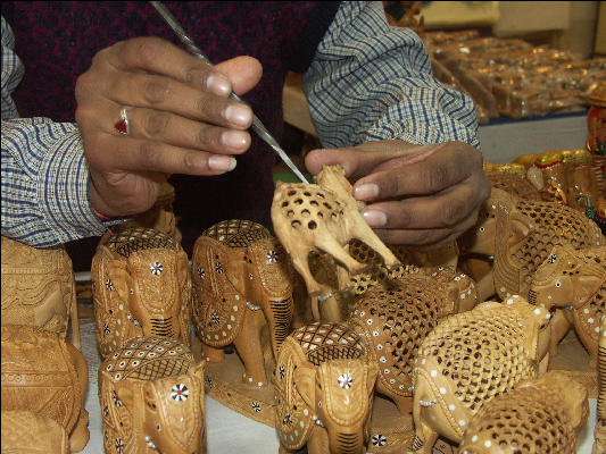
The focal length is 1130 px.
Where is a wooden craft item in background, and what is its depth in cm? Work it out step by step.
Position in the image: (241, 293)
Endpoints: (234, 219), (249, 384)
Size in the image = √((249 − 234)² + (384 − 219)²) = 166 px
True size ≈ 10.0 cm
Distance = focal length × true size ÷ size in the image = 1130 × 10.0 ÷ 166 = 68.1 cm
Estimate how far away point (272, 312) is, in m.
0.673
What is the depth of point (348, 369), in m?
0.567
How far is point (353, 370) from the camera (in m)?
0.567
